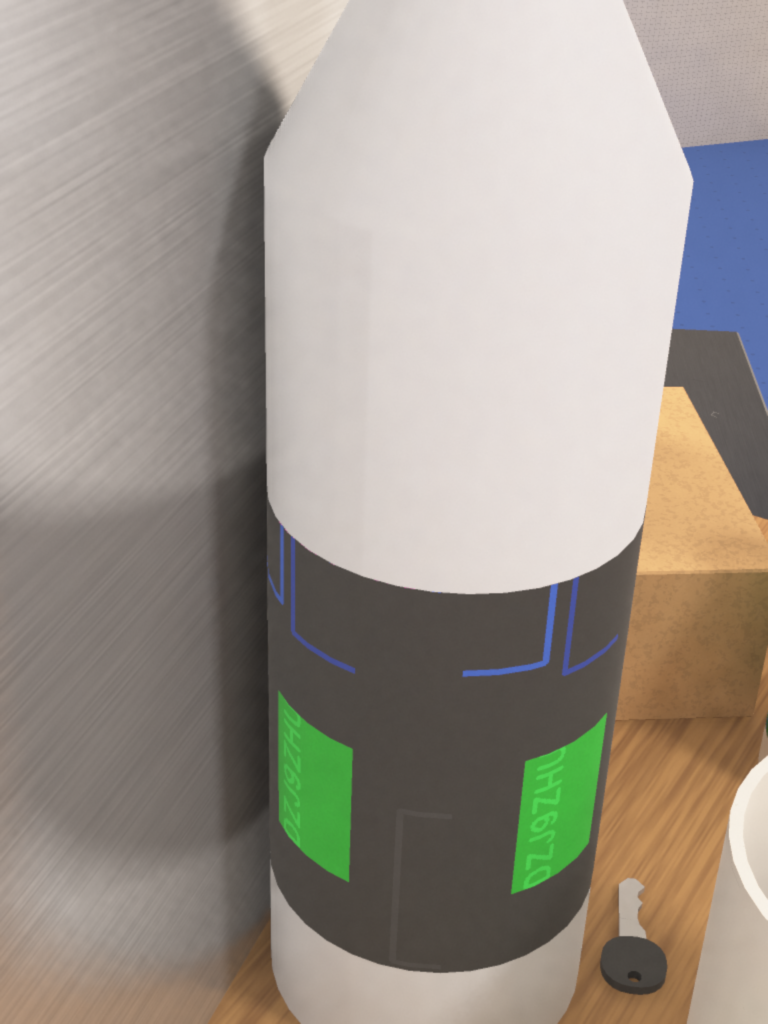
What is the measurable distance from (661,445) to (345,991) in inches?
10.01

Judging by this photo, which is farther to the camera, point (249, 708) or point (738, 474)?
point (738, 474)

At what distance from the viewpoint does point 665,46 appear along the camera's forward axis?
3.721m

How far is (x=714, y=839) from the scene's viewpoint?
0.480m

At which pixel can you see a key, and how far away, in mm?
(632,948), 437 mm

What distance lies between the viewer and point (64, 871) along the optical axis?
30.9cm

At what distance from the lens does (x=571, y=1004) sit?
1.388ft

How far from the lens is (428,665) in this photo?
32.9cm

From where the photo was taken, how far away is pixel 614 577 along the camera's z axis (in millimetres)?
336

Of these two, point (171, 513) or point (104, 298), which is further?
point (171, 513)

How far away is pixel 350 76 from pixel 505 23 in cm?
3.1

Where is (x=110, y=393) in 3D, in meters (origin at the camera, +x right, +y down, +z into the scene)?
(-0.051, -0.022, 0.283)

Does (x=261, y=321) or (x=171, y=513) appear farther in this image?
(x=261, y=321)

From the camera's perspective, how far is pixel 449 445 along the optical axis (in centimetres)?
30.1

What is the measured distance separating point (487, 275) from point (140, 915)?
17.1 cm

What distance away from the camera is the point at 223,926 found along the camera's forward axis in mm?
409

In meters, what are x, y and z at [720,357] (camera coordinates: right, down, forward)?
(0.171, -0.078, 0.775)

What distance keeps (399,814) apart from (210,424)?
101 millimetres
